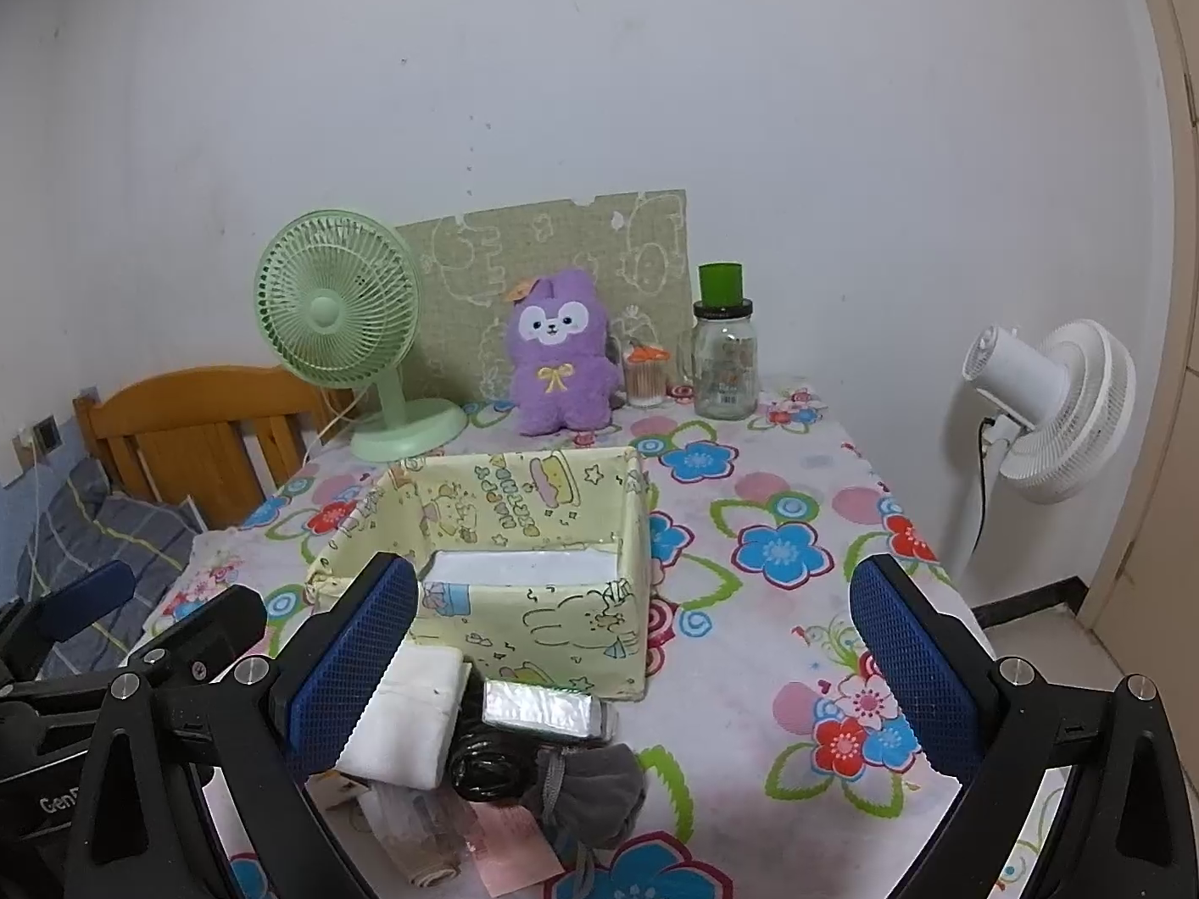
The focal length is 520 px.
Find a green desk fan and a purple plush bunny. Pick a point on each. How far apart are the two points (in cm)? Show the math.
Green desk fan: pixel (337, 289), depth ≈ 49.9 cm
Purple plush bunny: pixel (563, 381), depth ≈ 63.2 cm
Offset across the image ≈ 25.9 cm
Depth offset = 63.2 - 49.9 = 13.3 cm
Total distance = √(offset across the image² + depth offset²) = √(25.9² + 13.3²) = 29.1 cm
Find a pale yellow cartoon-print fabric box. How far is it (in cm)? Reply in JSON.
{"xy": [568, 637], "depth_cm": 25.2}
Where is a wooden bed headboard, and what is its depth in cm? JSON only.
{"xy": [196, 419], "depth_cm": 77.1}
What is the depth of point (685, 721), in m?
0.262
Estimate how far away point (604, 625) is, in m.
0.249
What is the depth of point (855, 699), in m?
0.256
